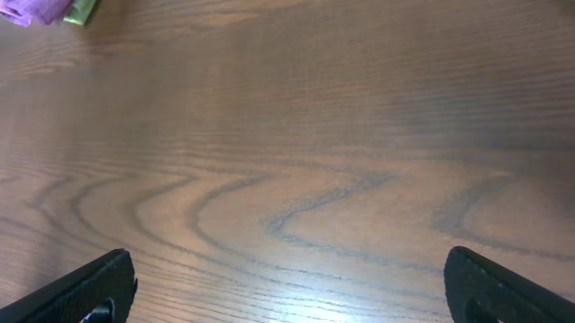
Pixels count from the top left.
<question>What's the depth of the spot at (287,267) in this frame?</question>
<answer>roughly 27.4 cm</answer>
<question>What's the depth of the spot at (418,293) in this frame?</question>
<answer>roughly 22.6 cm</answer>
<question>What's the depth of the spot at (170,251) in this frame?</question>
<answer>roughly 33.6 cm</answer>
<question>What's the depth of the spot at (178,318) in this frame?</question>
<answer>roughly 31.5 cm</answer>
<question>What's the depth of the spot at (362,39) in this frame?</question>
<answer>roughly 28.6 cm</answer>
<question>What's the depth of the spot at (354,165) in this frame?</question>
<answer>roughly 26.6 cm</answer>
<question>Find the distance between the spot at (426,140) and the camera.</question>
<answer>roughly 24.4 cm</answer>
